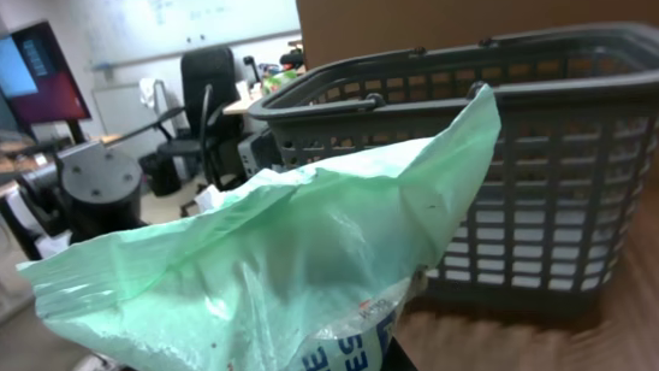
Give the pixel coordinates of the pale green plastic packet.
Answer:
(295,277)

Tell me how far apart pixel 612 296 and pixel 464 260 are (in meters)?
0.185

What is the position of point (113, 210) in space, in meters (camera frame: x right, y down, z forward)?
(-0.174, 0.020, 0.308)

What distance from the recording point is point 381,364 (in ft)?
0.215

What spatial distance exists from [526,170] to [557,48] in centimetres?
24.5

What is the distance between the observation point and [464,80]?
582 millimetres

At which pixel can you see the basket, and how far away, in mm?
(536,143), 352 mm

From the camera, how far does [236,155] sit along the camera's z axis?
224.8cm

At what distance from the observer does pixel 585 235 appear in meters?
0.386

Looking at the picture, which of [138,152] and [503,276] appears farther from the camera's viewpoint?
[138,152]

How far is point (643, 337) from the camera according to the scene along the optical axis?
1.359 ft

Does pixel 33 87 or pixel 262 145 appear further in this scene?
pixel 262 145

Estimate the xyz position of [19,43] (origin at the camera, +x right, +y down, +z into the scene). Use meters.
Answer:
(-1.029, -0.469, 1.239)

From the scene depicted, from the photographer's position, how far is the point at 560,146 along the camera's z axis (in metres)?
0.345

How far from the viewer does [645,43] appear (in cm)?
39.7

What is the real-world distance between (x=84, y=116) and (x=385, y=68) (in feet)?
3.821

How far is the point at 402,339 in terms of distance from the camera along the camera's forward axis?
46.2cm

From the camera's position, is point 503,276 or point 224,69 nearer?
point 503,276

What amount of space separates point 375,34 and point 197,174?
2028 millimetres
